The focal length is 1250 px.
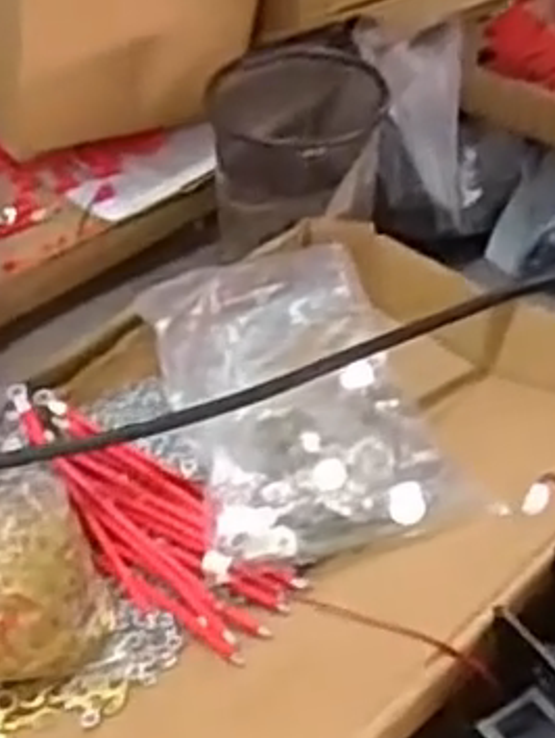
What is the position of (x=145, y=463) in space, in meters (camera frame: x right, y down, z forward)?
(-0.057, 0.041, 0.540)

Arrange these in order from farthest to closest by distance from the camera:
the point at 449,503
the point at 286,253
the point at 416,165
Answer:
1. the point at 416,165
2. the point at 286,253
3. the point at 449,503

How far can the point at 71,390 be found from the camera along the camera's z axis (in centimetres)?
56.3

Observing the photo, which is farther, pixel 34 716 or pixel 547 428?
pixel 547 428

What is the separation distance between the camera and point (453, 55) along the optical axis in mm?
680

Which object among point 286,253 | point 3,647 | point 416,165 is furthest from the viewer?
point 416,165

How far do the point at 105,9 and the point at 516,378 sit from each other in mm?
287

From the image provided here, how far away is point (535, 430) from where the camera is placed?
528 mm

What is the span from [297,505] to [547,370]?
0.455ft

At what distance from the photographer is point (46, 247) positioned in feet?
2.23

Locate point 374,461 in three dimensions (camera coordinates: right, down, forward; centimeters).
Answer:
(4.1, 4.0, 53.5)

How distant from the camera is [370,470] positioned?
1.744 ft

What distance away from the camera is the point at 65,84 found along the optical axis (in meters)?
0.69

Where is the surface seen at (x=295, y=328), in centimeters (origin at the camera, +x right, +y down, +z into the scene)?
(0.8, -1.9, 60.0)

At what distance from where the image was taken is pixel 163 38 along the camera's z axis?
2.303ft

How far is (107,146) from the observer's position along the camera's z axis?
0.74 m

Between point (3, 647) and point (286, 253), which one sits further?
point (286, 253)

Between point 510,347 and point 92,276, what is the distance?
0.22 meters

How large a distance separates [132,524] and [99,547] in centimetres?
1.8

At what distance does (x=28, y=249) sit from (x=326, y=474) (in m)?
0.24

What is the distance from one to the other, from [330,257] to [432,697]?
0.26m

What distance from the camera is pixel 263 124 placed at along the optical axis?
64.2cm

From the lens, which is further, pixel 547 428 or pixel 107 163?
pixel 107 163
